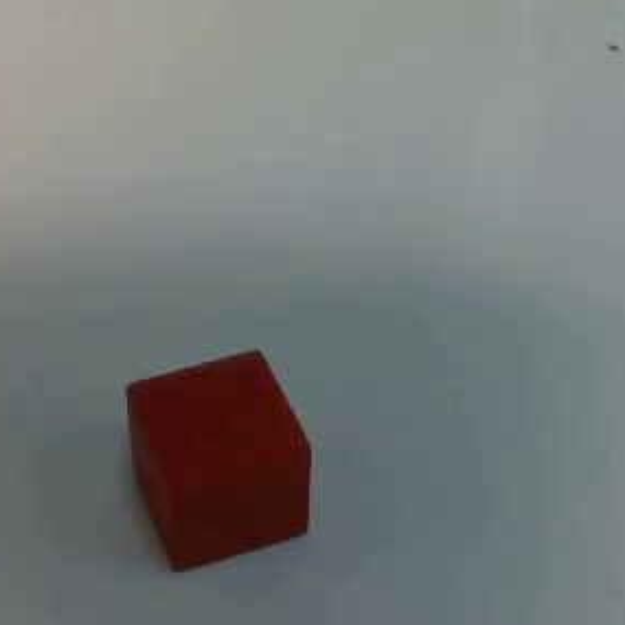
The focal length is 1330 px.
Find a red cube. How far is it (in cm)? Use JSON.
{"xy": [218, 455], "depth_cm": 43.2}
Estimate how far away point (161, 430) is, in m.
0.439
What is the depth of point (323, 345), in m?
0.536
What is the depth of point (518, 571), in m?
0.463
